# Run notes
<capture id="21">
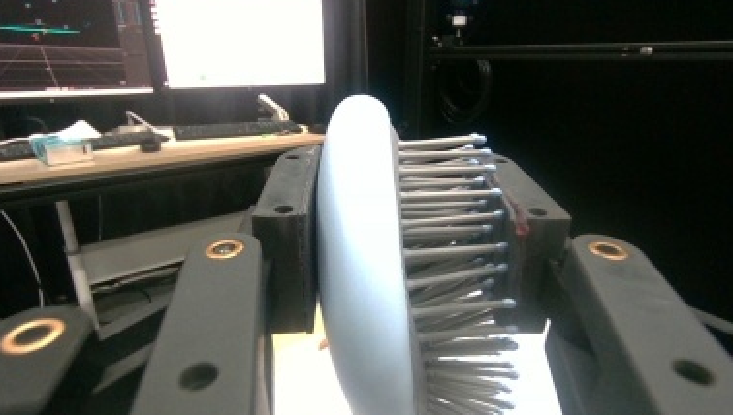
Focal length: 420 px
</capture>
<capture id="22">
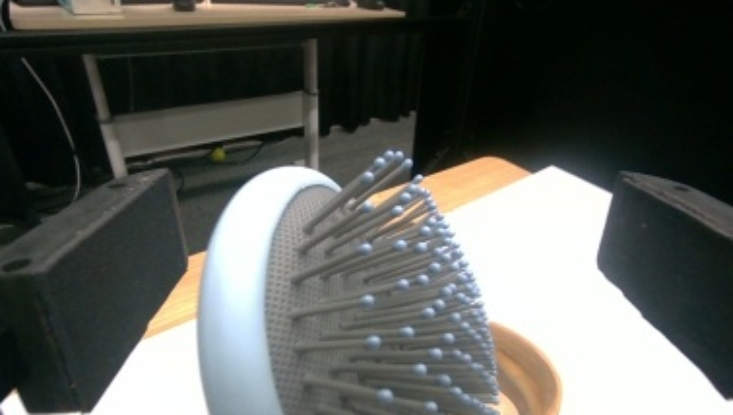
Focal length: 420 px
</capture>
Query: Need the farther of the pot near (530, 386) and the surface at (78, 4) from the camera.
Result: surface at (78, 4)
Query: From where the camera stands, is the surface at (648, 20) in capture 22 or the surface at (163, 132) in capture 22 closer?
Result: surface at (648, 20) in capture 22
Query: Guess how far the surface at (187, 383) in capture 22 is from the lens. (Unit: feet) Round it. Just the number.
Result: 1
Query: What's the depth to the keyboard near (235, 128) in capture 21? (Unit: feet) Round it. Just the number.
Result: 5
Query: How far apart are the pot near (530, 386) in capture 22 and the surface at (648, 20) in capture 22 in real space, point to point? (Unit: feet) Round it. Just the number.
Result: 4
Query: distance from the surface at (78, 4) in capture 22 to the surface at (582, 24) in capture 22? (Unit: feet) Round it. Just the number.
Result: 4
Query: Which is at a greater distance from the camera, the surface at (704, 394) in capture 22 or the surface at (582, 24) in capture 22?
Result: surface at (582, 24) in capture 22
